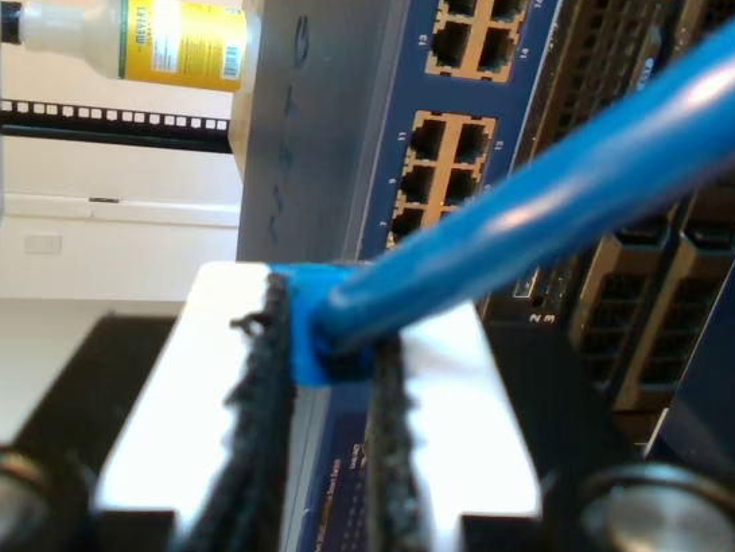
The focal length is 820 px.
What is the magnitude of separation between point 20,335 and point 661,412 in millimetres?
3281

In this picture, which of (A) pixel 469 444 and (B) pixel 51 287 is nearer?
(A) pixel 469 444

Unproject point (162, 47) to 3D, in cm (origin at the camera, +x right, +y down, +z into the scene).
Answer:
(-17.1, -19.0, 68.8)

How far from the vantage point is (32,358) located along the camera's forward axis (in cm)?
320.1

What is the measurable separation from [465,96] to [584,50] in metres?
0.036

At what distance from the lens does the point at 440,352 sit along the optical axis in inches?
3.51

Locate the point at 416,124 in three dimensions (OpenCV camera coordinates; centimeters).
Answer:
(1.5, -4.5, 24.7)

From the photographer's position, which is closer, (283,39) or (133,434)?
(133,434)

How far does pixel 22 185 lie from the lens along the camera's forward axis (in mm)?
3086

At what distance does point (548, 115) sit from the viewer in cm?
24.7

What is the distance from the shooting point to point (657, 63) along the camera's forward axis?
0.243 m

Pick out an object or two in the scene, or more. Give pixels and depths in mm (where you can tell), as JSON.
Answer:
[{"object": "blue cable", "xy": [545, 198]}, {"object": "yellow label", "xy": [143, 39], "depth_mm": 683}, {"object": "blue network switch", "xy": [478, 131], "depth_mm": 253}]

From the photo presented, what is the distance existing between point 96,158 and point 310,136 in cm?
298.1

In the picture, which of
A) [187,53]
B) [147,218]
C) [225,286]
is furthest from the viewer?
[147,218]

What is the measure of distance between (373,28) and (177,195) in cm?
310.5

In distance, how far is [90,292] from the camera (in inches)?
131.15

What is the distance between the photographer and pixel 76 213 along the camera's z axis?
318.2 cm

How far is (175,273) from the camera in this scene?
11.136 ft
